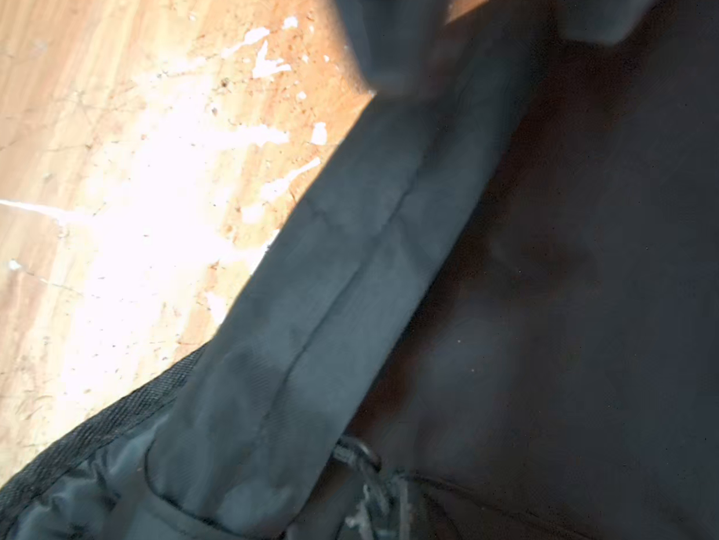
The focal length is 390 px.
Input: Identify whichever of pixel [72, 522] and pixel [12, 104] lies farther from the camera.
Output: Pixel [12, 104]
Input: Is pixel [95, 261] less than 390 millimetres from the camera? Reply YES or NO.
Output: YES
Input: what is distance of pixel [713, 304] to the camera
Give it in millimetres.
Output: 158 millimetres
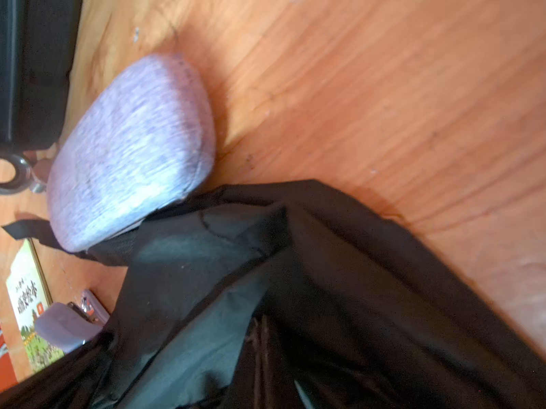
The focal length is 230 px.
Input: Is pixel [512, 365] less than 100 millimetres from the camera? Reply YES or NO.
Output: YES
Input: what is distance of pixel [172, 199] to the camera
Give it in millimetres.
Output: 96 millimetres
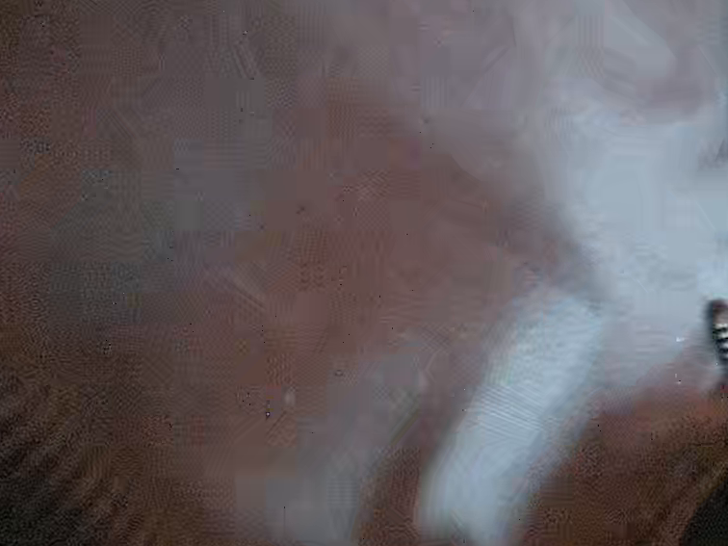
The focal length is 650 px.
Input: Is pixel [605, 13] less than 280 millimetres from the camera? Reply YES or NO.
Output: YES
Input: what is distance of pixel [661, 113] to the camera
Give it in millimetres.
Output: 161 millimetres
